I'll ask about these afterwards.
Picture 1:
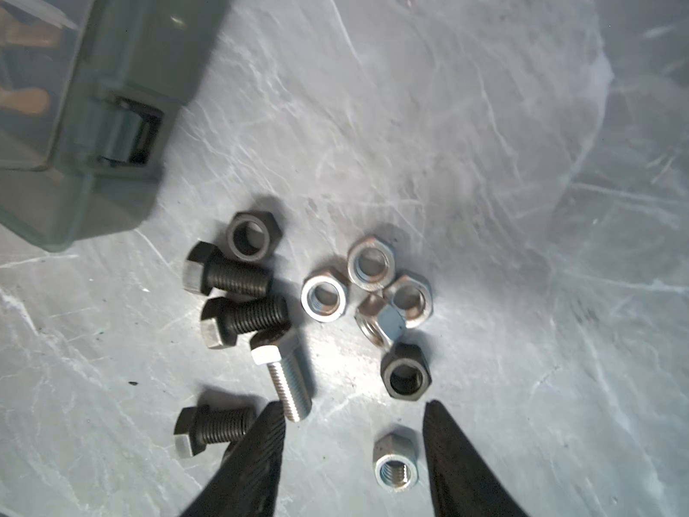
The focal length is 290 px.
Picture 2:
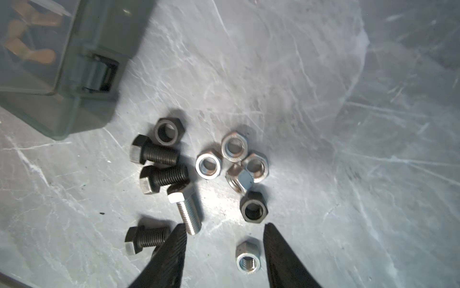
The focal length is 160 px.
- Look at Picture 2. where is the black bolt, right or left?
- left
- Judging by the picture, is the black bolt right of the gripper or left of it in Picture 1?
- left
